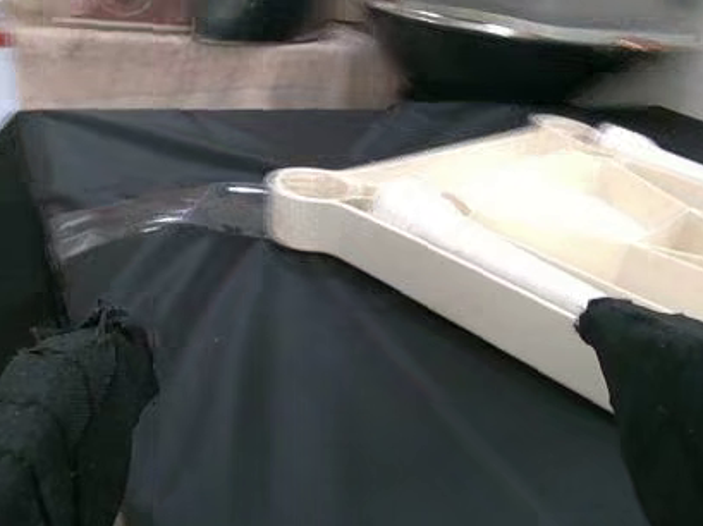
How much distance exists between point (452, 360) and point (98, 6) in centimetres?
84.9

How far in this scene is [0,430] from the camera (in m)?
0.07

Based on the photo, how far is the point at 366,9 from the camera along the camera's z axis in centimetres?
94.4

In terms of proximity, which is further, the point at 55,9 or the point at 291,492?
the point at 55,9

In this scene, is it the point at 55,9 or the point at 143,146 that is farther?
the point at 55,9

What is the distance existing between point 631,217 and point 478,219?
14.4cm

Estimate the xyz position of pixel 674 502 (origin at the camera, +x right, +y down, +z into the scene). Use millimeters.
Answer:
(38, 28, 83)

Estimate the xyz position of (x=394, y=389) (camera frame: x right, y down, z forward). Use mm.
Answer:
(20, 59, 329)

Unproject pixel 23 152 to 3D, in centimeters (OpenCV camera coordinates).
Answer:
(-27.5, -9.3, 57.7)

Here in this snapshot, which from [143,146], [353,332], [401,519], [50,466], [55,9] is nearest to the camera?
[50,466]

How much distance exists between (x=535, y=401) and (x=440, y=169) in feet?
0.72

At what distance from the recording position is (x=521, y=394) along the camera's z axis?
34.5 centimetres

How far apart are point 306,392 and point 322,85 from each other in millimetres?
916

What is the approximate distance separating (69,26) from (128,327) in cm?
100.1

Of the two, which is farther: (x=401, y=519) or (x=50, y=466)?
(x=401, y=519)

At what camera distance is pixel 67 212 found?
45.1 centimetres

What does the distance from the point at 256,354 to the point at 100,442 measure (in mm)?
257

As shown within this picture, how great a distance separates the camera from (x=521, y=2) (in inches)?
33.37

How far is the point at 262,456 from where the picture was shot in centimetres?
27.6

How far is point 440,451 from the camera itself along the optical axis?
295mm

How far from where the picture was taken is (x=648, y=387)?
89 millimetres

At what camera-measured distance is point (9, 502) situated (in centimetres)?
6.2

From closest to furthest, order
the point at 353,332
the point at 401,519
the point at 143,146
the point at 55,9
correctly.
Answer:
the point at 401,519 < the point at 353,332 < the point at 143,146 < the point at 55,9
